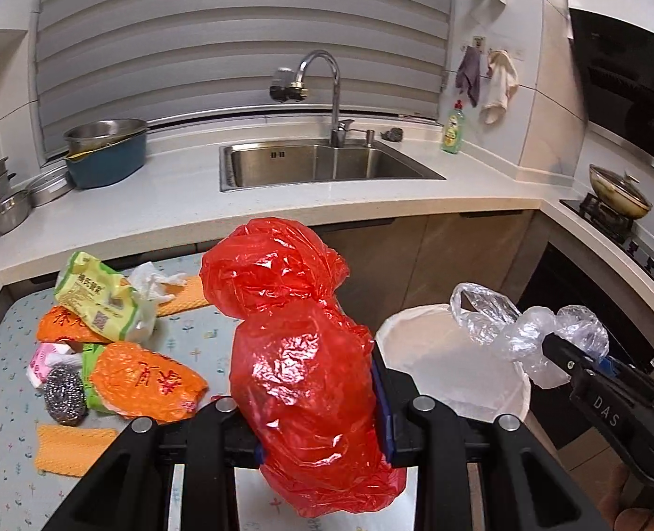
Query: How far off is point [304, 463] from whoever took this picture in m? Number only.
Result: 0.070
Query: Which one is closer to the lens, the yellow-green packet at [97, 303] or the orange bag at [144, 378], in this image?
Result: orange bag
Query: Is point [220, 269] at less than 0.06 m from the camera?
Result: No
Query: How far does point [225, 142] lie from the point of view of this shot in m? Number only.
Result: 0.885
